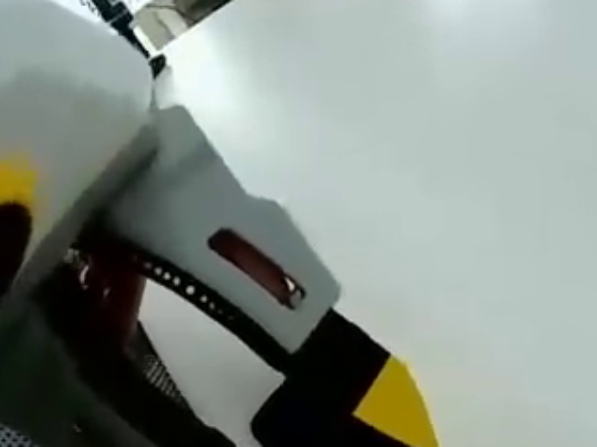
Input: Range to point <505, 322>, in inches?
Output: About 6.1 in
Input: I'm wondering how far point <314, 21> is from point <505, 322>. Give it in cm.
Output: About 41.5 cm
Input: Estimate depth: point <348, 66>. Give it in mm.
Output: About 333 mm
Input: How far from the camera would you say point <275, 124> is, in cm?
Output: About 31.6 cm
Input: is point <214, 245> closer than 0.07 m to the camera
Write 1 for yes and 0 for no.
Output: 0
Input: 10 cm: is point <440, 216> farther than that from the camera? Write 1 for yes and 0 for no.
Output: 1
